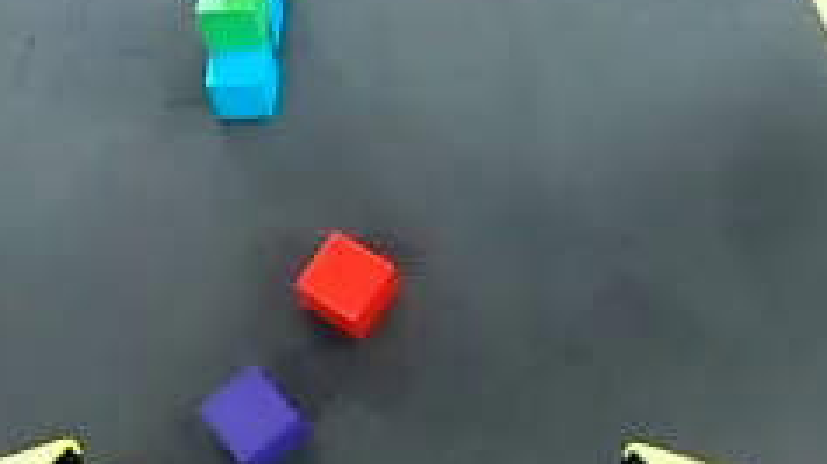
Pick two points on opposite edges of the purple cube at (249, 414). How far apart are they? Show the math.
Actual size ≈ 3.6 cm
Edge pixels: (224, 384), (282, 454)
Size in the image = √((282 − 224)² + (454 − 384)²) = 91 px
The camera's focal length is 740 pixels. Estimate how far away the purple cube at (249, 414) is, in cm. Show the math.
Depth = focal length × actual size ÷ size in the image = 740 × 3.6 ÷ 91 = 29.3 cm
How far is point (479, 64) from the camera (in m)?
0.388
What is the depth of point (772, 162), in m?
0.343
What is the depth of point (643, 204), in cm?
33.9
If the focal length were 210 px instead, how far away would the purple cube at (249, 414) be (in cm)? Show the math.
Depth = focal length × actual size ÷ size in the image = 210 × 3.6 ÷ 91 = 8.3 cm
